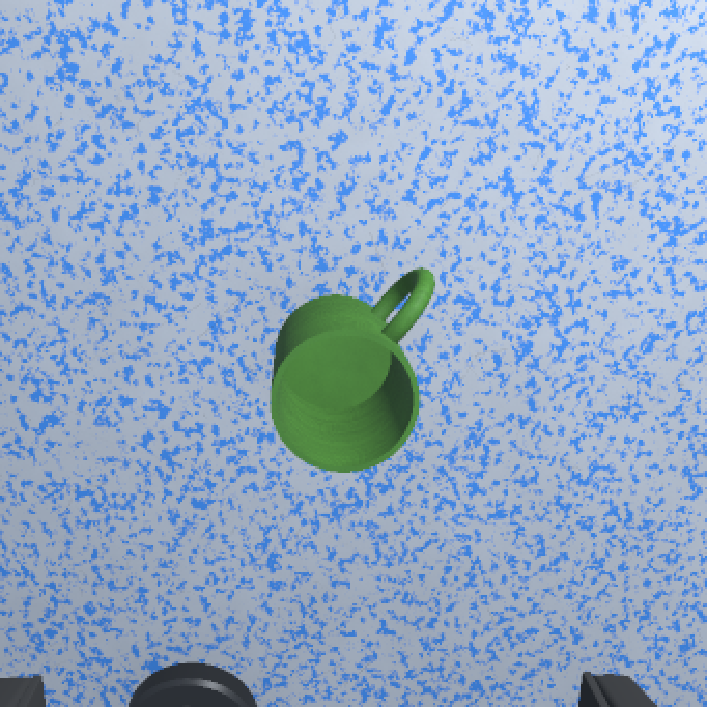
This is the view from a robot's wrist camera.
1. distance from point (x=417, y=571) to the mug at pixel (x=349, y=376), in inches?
Roughly 5.5 in.
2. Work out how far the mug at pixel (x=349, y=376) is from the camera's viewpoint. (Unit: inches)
Roughly 18.8 in.
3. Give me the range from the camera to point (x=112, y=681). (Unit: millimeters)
Roughly 518 mm.
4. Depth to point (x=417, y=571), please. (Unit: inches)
Roughly 20.3 in.
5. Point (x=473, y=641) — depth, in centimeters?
Roughly 53.0 cm.
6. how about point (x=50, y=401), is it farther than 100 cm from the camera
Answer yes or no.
No.
